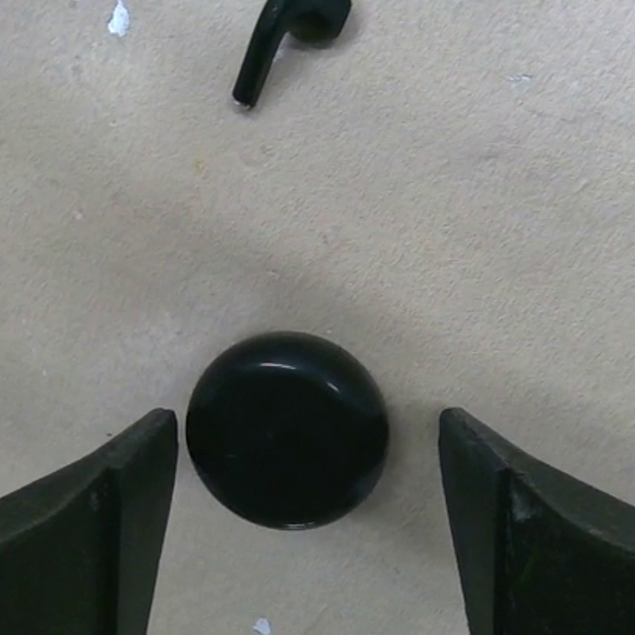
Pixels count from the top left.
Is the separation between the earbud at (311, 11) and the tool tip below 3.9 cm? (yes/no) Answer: no
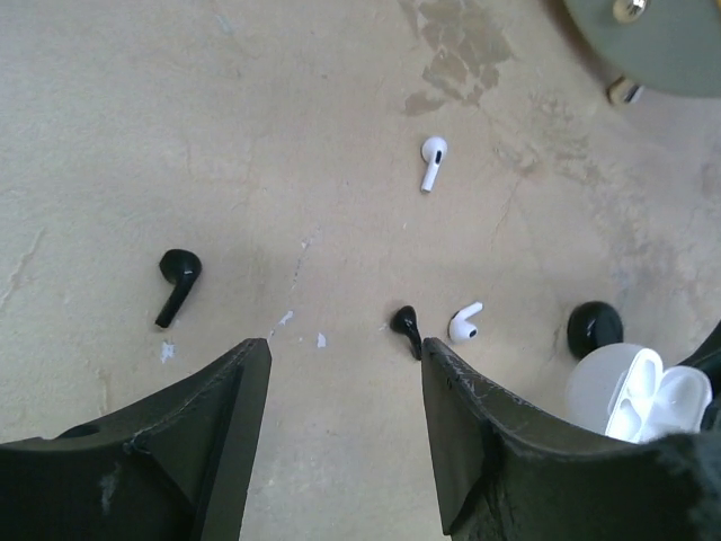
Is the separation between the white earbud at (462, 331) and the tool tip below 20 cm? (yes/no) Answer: yes
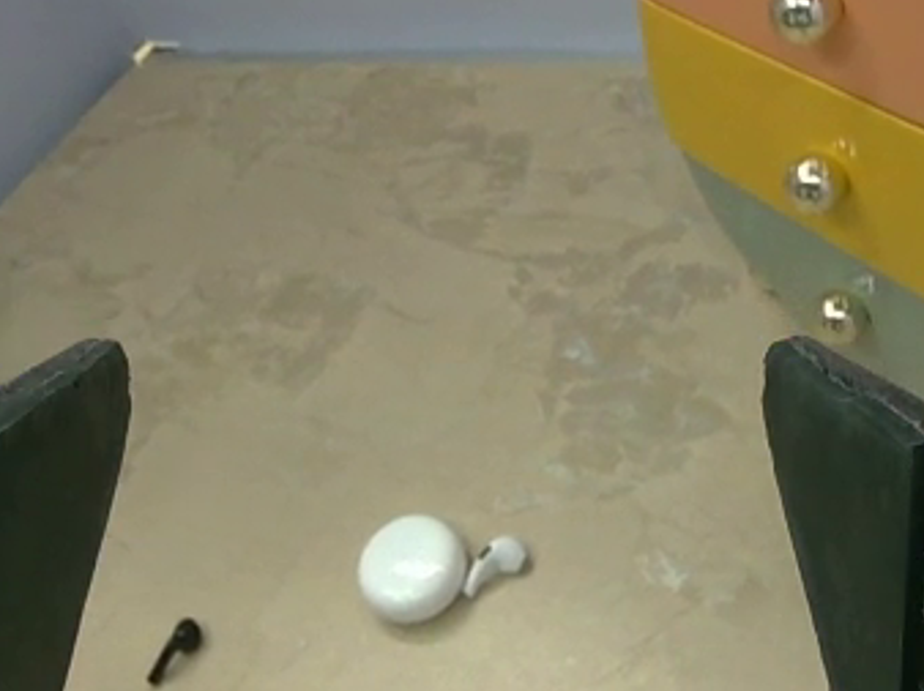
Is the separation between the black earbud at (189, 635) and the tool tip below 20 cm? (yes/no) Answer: no
